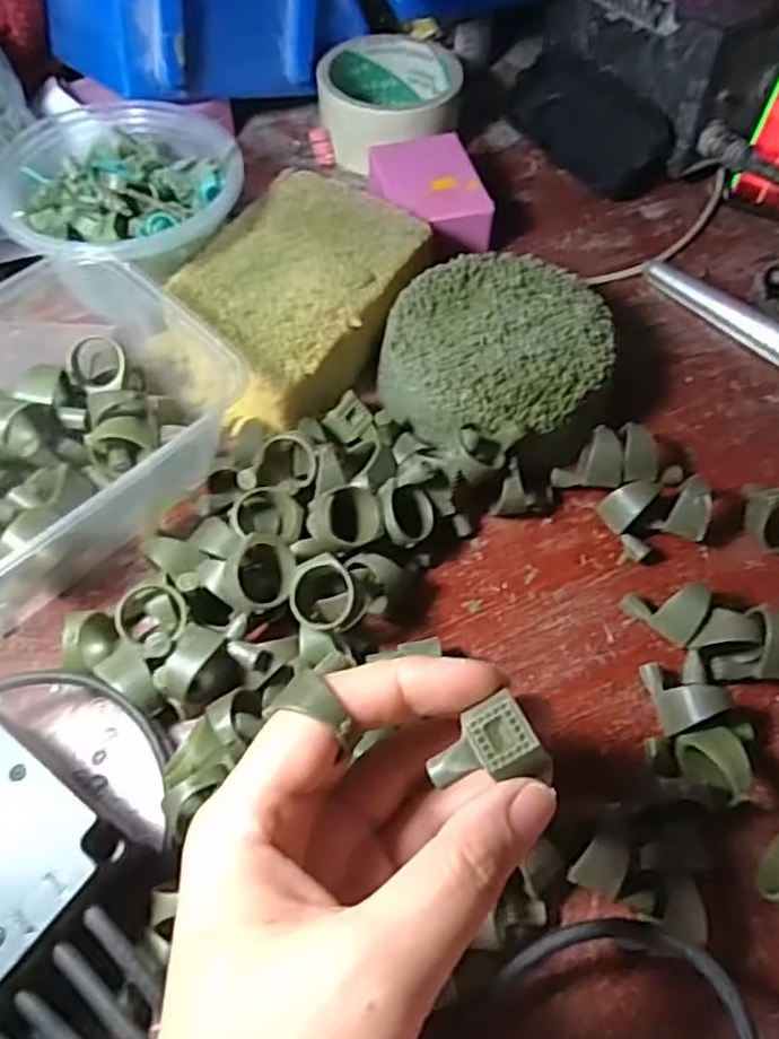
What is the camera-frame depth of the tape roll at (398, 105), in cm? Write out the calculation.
Opposite edges: (316, 88), (462, 88)
Actual size across the view ≈ 9.1 cm
Size in the image = 462 - 316 = 146 px
Focal length ≈ 710 px
Distance from the camera = focal length · actual size / size in the image = 710 · 9.1 / 146 = 44.3 cm
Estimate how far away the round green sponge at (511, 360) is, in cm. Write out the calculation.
Opposite edges: (380, 348), (616, 348)
Actual size across the view ≈ 11.0 cm
Size in the image = 616 - 380 = 236 px
Distance from the camera = focal length · actual size / size in the image = 710 · 11.0 / 236 = 33.1 cm
